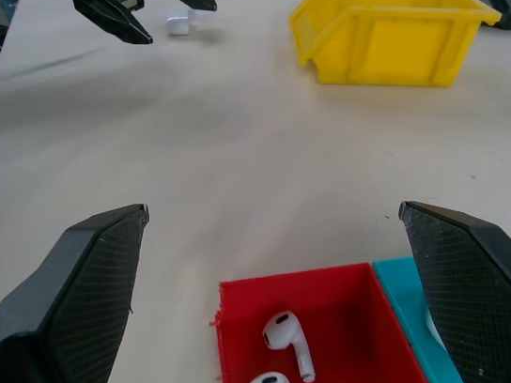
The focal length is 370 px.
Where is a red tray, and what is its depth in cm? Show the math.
Position in the image: (370, 378)
Edge pixels: (218, 342), (407, 342)
Size in the image = 407 - 218 = 189 px
Actual size ≈ 8.7 cm
Distance = focal length × actual size / size in the image = 370 × 8.7 / 189 = 17.0 cm
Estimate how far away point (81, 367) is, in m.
0.07
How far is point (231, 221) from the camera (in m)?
0.24
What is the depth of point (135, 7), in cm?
35.8
